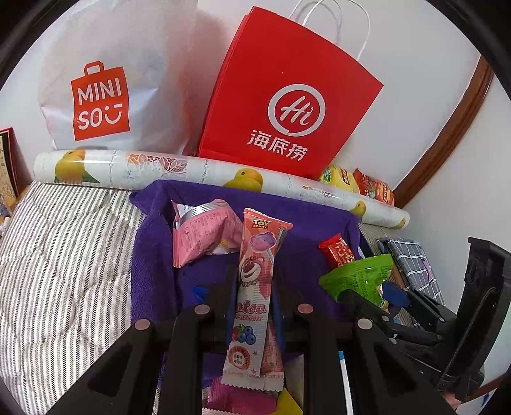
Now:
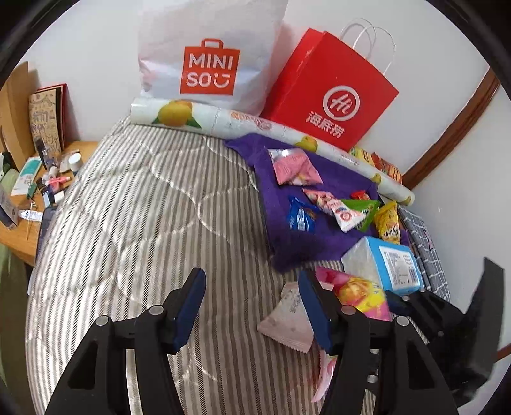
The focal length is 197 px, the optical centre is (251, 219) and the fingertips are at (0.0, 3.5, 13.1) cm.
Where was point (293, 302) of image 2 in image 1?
out of view
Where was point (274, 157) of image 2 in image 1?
[181, 217]
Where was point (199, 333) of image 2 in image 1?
out of view
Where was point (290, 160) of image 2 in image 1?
[198, 225]
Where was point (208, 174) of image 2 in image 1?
[97, 252]
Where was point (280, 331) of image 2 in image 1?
out of view
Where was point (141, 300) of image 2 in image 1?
out of view
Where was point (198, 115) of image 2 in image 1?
[91, 167]
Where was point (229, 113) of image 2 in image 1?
[126, 158]
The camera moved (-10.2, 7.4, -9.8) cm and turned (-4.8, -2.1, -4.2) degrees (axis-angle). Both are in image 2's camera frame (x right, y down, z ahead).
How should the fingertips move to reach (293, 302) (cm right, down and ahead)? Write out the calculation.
Match in image 1: out of view, so can't triangulate
Estimated depth ≈ 17.6 cm
Right of the camera ≈ 4.0 cm
Down from the camera ≈ 8.0 cm
Offset = (right, down, depth) - fingertips = (4.0, 8.0, 17.6) - (0.0, 3.5, 13.1) = (4.0, 4.5, 4.5) cm
Would closing now pinch that exact spot? no
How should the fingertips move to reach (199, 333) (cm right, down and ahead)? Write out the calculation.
Match in image 1: out of view, so can't triangulate
Estimated depth ≈ 14.5 cm
Right of the camera ≈ -4.5 cm
Down from the camera ≈ 9.8 cm
Offset = (right, down, depth) - fingertips = (-4.5, 9.8, 14.5) - (0.0, 3.5, 13.1) = (-4.5, 6.3, 1.4) cm
Would closing now pinch that exact spot? no
